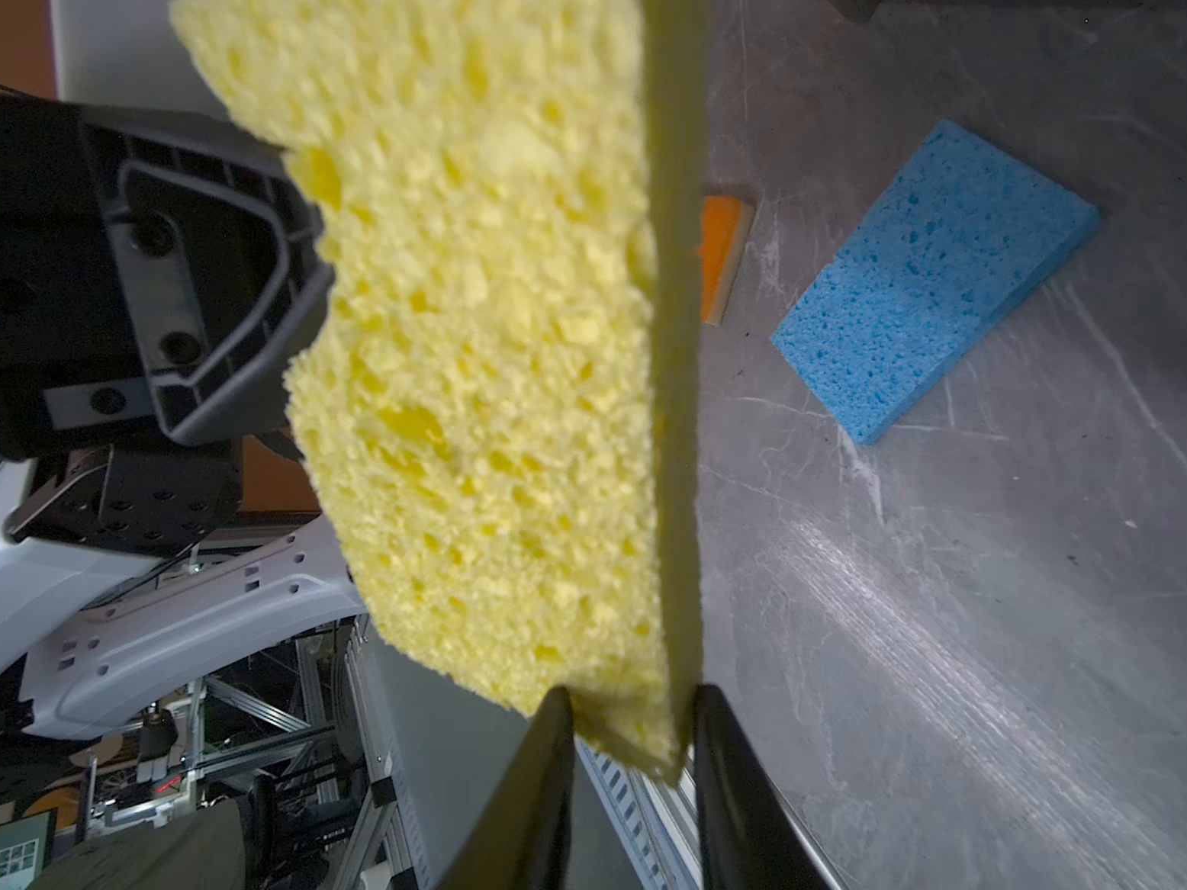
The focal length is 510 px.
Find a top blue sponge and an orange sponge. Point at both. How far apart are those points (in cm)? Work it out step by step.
Top blue sponge: at (972, 224), depth ≈ 21.9 cm
Orange sponge: at (722, 214), depth ≈ 31.2 cm
Gap across the image ≈ 9.8 cm
Depth gap = 31.2 - 21.9 = 9.3 cm
Total distance = sqrt(gap across the image^2 + depth gap^2) = sqrt(9.8^2 + 9.3^2) = 13.5 cm
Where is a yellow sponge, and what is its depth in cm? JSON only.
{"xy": [484, 113], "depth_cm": 5.4}
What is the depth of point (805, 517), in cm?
27.8
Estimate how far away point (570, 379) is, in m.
0.06
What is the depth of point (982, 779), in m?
0.21
